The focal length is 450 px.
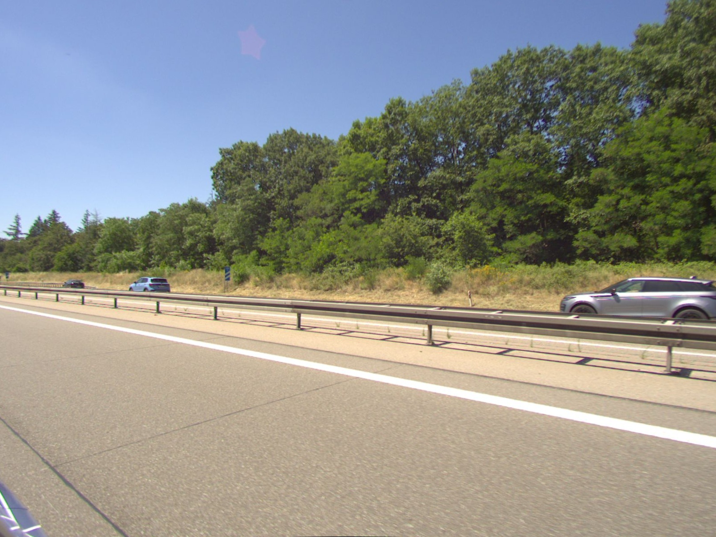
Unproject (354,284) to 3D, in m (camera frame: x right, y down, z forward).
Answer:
(-0.29, 1.34, 37.63)

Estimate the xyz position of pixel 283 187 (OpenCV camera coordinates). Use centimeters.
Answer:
(-1031, -1078, 6123)

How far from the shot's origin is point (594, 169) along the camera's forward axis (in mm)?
36420

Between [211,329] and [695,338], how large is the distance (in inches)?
390

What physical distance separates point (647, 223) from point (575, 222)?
5.47 meters

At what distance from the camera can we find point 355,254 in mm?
40582

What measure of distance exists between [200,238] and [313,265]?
1473 inches

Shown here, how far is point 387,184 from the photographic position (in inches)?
2178

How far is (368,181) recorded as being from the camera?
49.9 meters

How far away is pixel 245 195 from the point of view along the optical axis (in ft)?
202

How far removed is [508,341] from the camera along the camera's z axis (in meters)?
9.86

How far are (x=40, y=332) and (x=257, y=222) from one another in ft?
169

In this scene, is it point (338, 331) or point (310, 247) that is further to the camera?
point (310, 247)

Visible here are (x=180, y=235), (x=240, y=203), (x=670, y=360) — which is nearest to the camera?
(x=670, y=360)

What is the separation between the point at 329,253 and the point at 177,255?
4290 cm

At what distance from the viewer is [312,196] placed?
53882 millimetres

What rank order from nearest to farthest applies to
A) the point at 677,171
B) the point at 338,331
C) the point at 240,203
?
the point at 338,331
the point at 677,171
the point at 240,203

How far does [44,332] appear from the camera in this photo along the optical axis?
11254 mm

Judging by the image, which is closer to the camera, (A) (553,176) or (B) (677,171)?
(B) (677,171)

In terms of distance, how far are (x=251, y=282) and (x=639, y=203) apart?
35438 mm

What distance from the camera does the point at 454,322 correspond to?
833 cm

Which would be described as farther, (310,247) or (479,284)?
(310,247)

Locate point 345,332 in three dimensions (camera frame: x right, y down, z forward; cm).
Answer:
(-31, 153, 1106)
